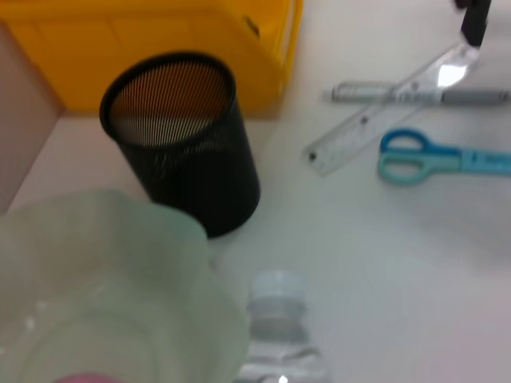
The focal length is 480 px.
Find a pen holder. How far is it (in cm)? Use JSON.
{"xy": [184, 144], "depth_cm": 26.4}
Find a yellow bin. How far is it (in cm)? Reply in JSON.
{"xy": [160, 41], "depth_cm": 35.8}
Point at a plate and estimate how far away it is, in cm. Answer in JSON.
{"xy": [104, 279], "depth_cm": 33.1}
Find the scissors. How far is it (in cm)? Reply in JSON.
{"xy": [439, 156], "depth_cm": 34.5}
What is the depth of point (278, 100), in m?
0.419
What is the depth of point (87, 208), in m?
0.318
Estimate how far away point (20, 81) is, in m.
0.403
